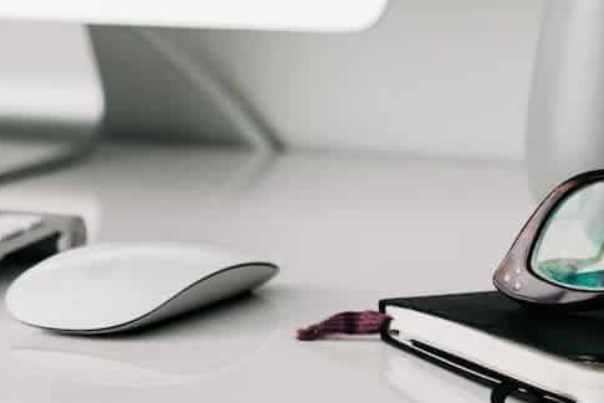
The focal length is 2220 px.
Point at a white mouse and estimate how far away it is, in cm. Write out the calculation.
Position in the image: (129, 285)
Edges: (8, 300), (276, 268)
Apparent span = sqrt((276 - 8)**2 + (300 - 268)**2) = 270 px
Actual span ~ 9.8 cm
Depth = focal length * actual span / apparent span = 2220 * 9.8 / 270 = 80.6 cm
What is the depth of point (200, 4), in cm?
99.2
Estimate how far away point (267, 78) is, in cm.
128.4
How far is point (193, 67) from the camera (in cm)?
125.9
